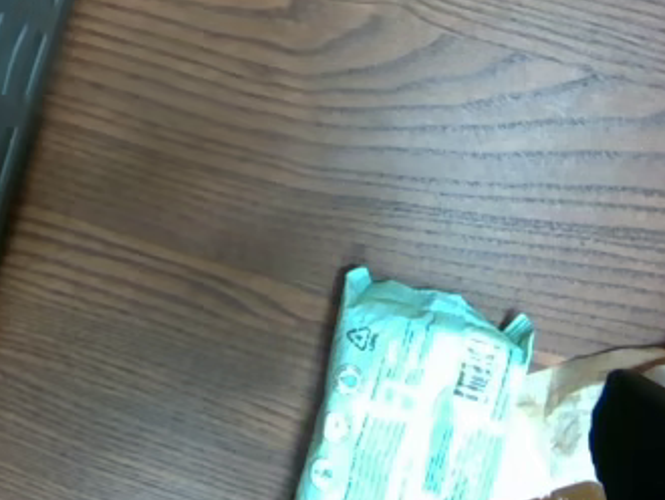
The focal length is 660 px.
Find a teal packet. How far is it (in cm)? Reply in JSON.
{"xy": [426, 369], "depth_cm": 25.7}
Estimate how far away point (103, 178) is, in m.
0.288
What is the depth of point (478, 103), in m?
0.276
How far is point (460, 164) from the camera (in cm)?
27.8
